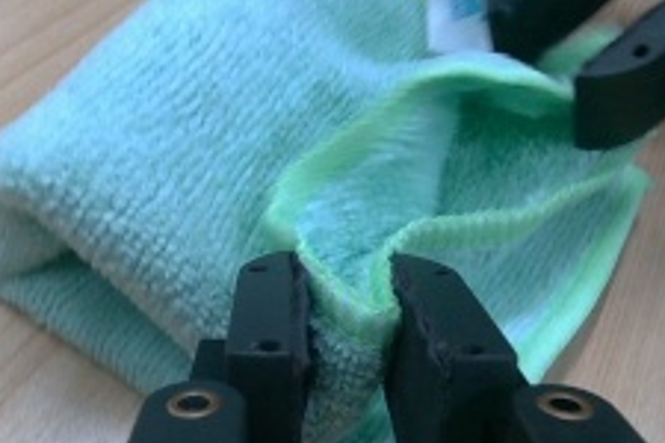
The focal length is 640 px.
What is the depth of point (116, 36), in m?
0.12
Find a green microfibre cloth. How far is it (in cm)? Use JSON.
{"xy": [261, 128], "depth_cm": 13.0}
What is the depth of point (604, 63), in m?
0.12
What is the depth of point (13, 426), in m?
0.12
